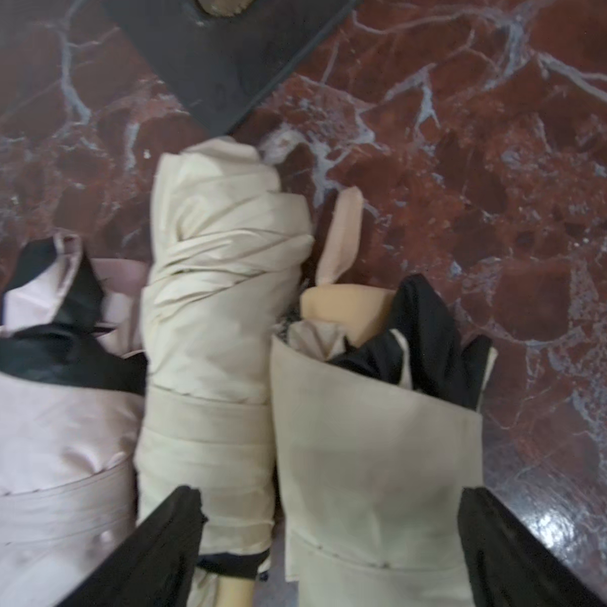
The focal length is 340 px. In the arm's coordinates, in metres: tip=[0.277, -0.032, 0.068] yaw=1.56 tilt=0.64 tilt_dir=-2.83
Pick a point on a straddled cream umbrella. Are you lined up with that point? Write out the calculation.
Straddled cream umbrella: at (380, 445)
Going straight down, the gripper lands at: (339, 486)
Gap right in the picture ≈ 0.013 m
Gap up in the picture ≈ 0.012 m
Picture right, in the arm's axes = (cos(yaw), sin(yaw)) = (cos(1.56), sin(1.56)) = (0.011, 1.000)
Picture up, in the arm's axes = (-sin(yaw), cos(yaw)) = (-1.000, 0.011)
Move = gap right * picture right + gap up * picture up = 0.013 * (0.011, 1.000) + 0.012 * (-1.000, 0.011) = (-0.012, 0.013) m
Target = tip + move = (0.277, -0.032) + (-0.012, 0.013) = (0.265, -0.019) m
Distance to move = sqrt((-0.012)^2 + 0.013^2) = 0.018 m
Lined up (within 0.02 m)? 0.018 < 0.02, so yes
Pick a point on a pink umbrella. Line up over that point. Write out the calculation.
Pink umbrella: at (48, 431)
Going straight down, the gripper lands at: (339, 486)
Gap right in the picture ≈ -0.116 m
Gap up in the picture ≈ 0.009 m
Picture right, in the arm's axes = (cos(yaw), sin(yaw)) = (cos(1.56), sin(1.56)) = (0.011, 1.000)
Picture up, in the arm's axes = (-sin(yaw), cos(yaw)) = (-1.000, 0.011)
Move = gap right * picture right + gap up * picture up = -0.116 * (0.011, 1.000) + 0.009 * (-1.000, 0.011) = (-0.010, -0.116) m
Target = tip + move = (0.277, -0.032) + (-0.010, -0.116) = (0.267, -0.148) m
Distance to move = sqrt((-0.010)^2 + (-0.116)^2) = 0.116 m
Lined up before the move (within 0.02 m)? 0.116 >= 0.02, so no
